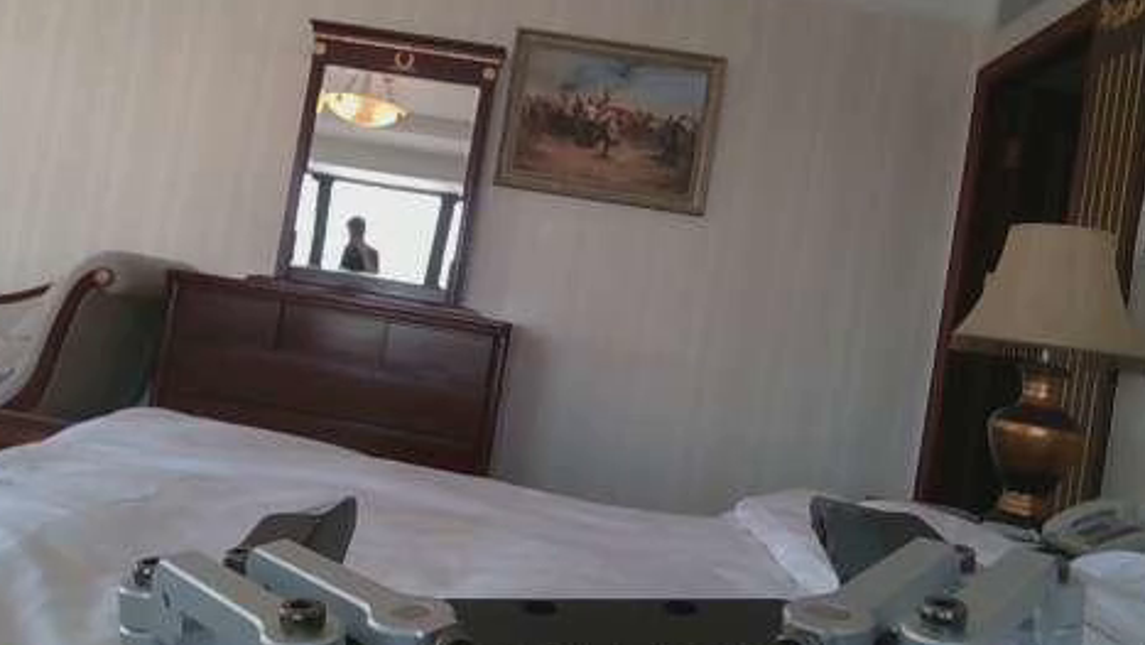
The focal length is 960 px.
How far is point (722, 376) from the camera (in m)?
3.600
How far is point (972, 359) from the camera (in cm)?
340.2
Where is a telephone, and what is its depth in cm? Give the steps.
Location: (1099, 523)
Endpoints: (1042, 529), (1140, 524)
Span in the image = √((1140 - 1042)² + (529 - 524)²) = 98 px
Real span ≈ 19.8 cm
Depth = focal length × real span / span in the image = 960 × 19.8 / 98 = 194.0 cm
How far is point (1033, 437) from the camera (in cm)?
226.6
